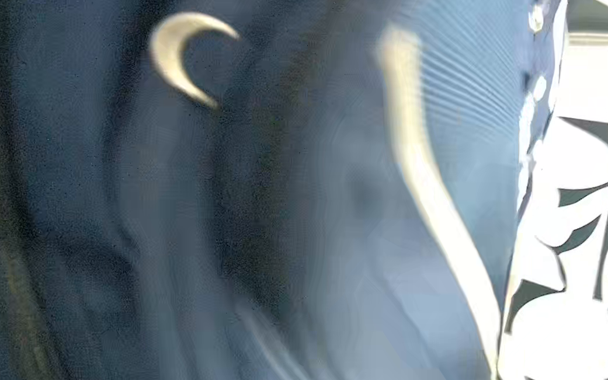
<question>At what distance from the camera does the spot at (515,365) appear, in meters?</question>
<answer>It's about 0.694 meters away.</answer>
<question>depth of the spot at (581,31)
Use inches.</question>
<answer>The camera is 26.5 inches from the spot at (581,31).</answer>
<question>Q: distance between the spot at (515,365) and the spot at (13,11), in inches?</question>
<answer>Close to 33.2 inches.</answer>
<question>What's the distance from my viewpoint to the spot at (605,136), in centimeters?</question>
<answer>About 64.7 centimeters from the camera.</answer>
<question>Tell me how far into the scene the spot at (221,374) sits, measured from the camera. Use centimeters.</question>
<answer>About 7.7 centimeters.</answer>
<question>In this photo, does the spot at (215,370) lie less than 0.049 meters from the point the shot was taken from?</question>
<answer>No.</answer>
